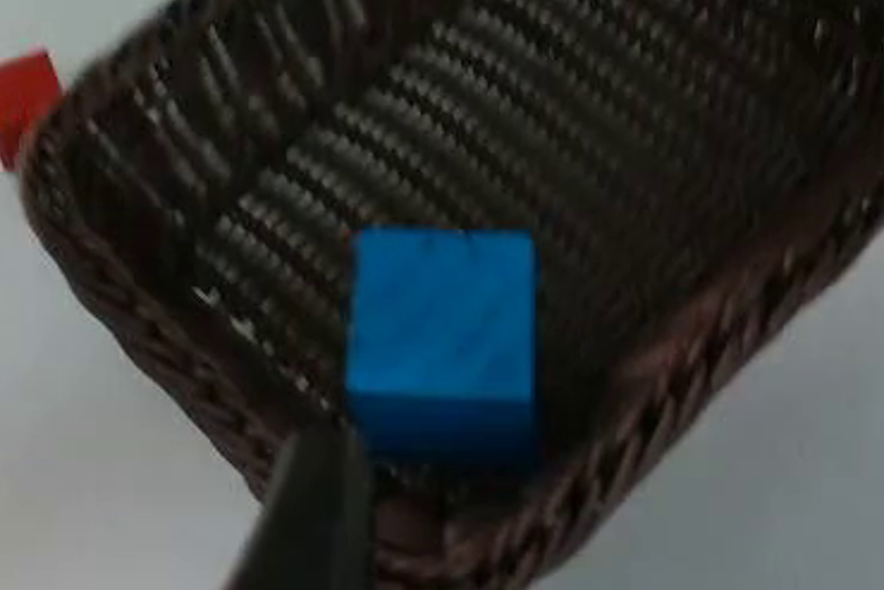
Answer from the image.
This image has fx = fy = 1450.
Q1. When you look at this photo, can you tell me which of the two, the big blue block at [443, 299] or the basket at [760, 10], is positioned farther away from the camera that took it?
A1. The basket

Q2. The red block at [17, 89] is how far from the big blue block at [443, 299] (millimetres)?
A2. 187 mm

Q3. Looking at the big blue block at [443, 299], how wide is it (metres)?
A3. 0.055 m

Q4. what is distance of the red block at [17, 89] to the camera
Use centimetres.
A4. 53.8 cm

